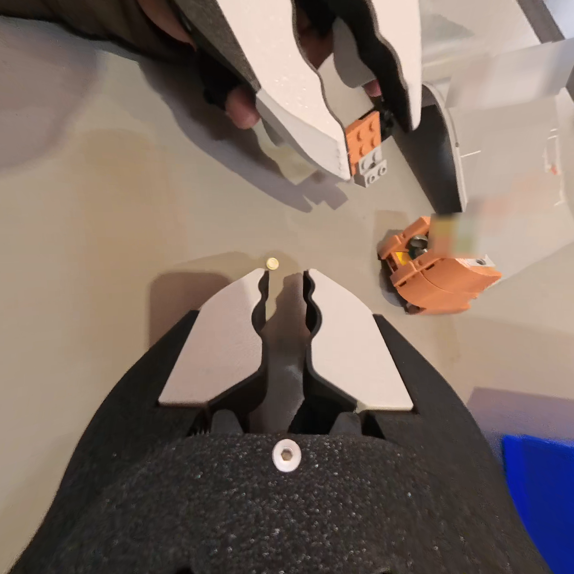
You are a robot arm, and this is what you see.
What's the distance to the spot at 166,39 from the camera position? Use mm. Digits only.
164
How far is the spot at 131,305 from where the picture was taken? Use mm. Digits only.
138
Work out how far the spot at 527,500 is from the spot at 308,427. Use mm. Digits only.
122
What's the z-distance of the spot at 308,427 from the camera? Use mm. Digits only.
139
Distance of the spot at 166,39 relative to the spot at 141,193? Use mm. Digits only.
110
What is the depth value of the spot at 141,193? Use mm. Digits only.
154
